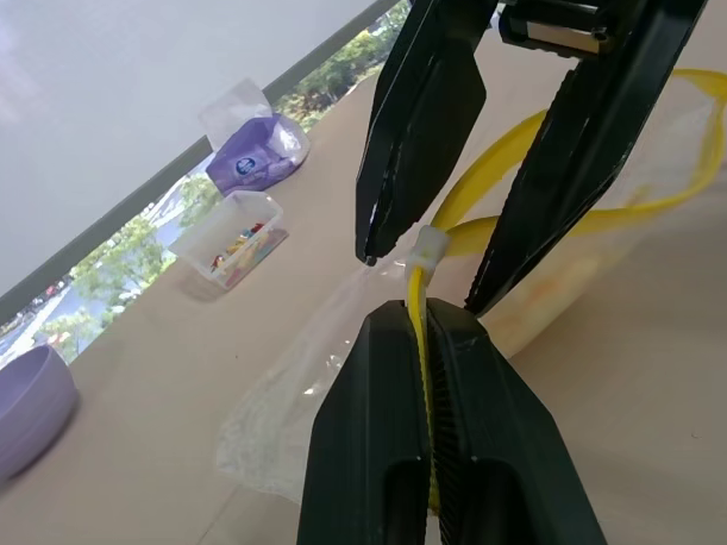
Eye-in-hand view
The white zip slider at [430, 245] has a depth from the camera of 3.9 inches.
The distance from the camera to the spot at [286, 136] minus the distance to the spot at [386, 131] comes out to 16.7 inches.
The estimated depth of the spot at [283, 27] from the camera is 35.6 inches.
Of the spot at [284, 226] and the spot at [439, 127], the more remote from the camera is the spot at [284, 226].
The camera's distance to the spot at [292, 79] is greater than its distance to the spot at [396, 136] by 32.4 inches.
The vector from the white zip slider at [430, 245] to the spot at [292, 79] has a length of 36.5 inches.
